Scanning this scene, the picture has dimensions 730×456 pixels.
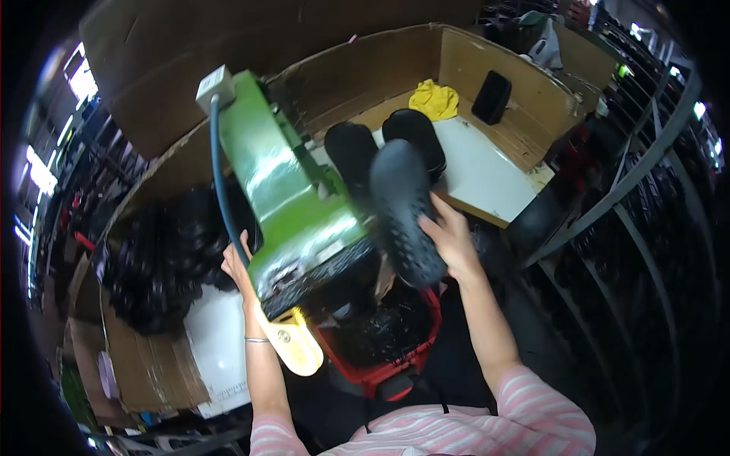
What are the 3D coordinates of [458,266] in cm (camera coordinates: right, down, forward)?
(11.8, 5.9, 31.7)

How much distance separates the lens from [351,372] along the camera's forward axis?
2.843 ft

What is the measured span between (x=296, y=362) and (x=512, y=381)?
0.315 meters

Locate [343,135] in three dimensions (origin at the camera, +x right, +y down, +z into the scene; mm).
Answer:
(-83, -231, 573)

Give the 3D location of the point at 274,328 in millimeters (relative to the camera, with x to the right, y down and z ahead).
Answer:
(-86, 88, 172)

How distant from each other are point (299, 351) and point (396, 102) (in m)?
0.727

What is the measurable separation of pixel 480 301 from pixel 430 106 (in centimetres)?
57.7

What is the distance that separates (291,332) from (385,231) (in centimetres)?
25.1

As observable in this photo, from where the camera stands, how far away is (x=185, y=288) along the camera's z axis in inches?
15.98

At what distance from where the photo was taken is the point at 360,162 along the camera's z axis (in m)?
0.563

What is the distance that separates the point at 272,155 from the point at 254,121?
50 mm

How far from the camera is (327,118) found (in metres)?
0.642

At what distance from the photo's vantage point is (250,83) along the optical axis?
0.211 m

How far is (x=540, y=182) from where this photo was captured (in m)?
0.512

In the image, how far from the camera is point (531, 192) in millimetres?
504

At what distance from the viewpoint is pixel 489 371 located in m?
0.324

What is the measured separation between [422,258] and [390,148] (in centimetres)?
20.0

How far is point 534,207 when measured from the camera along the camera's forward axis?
49.22 inches
